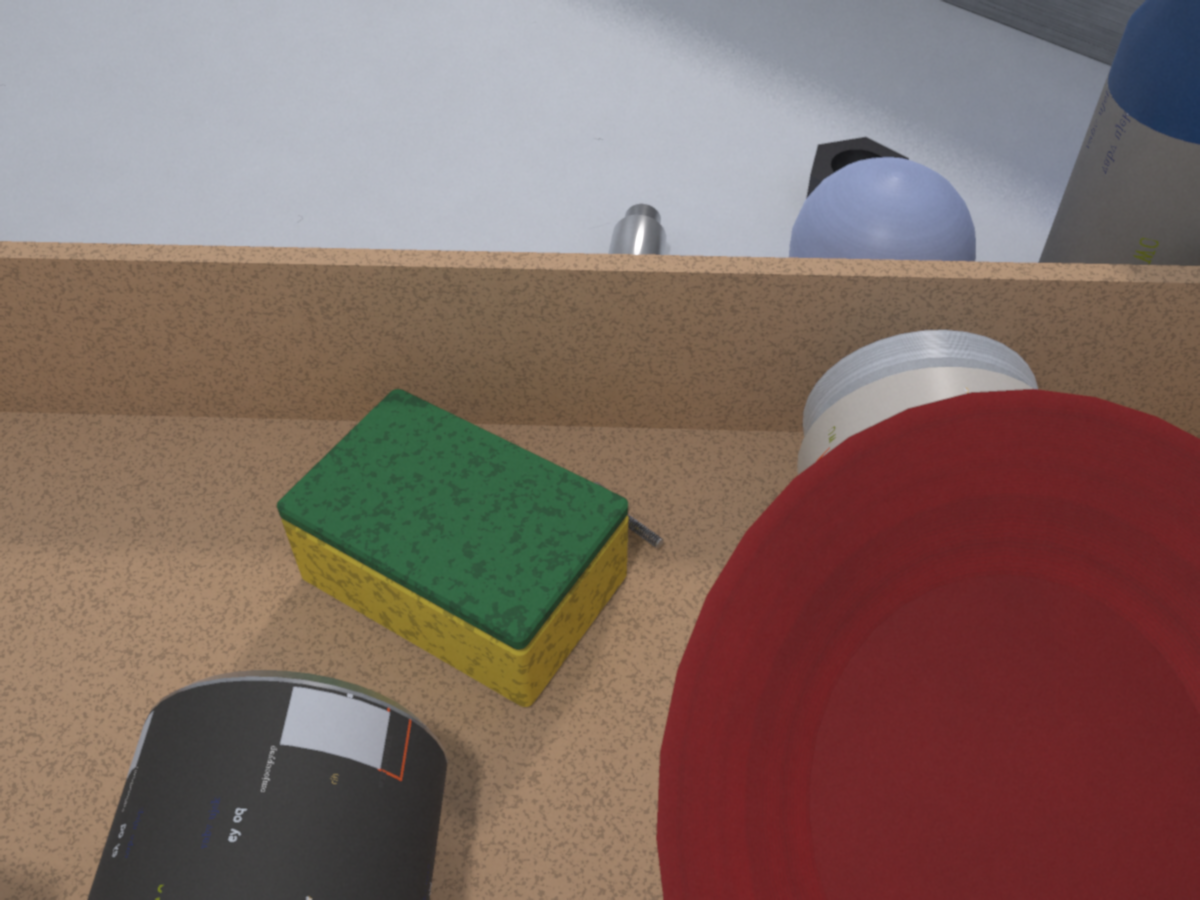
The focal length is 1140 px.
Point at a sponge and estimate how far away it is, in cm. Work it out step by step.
Pixel: (459, 542)
Opposite edges: (323, 457), (596, 616)
Size in the image = √((596 − 323)² + (616 − 457)²) = 316 px
Actual size ≈ 9.5 cm
Distance = focal length × actual size ÷ size in the image = 1140 × 9.5 ÷ 316 = 34.3 cm
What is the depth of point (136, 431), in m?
0.403
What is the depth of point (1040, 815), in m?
0.252
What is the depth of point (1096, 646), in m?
0.264
